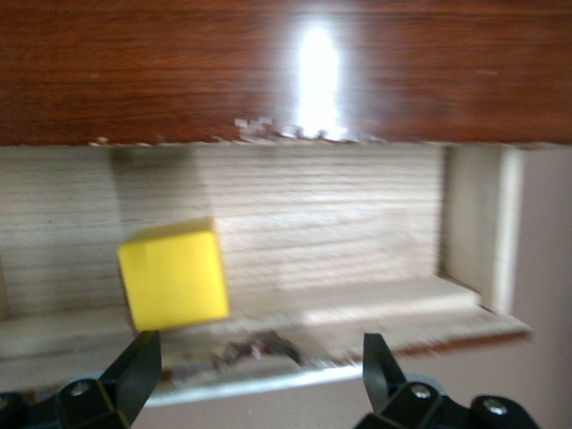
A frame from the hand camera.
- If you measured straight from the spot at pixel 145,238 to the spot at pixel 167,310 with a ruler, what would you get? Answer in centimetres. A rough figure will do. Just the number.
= 4
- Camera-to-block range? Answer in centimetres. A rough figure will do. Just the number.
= 18
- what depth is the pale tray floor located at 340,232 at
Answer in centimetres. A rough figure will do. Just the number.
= 25
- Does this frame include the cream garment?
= Nope
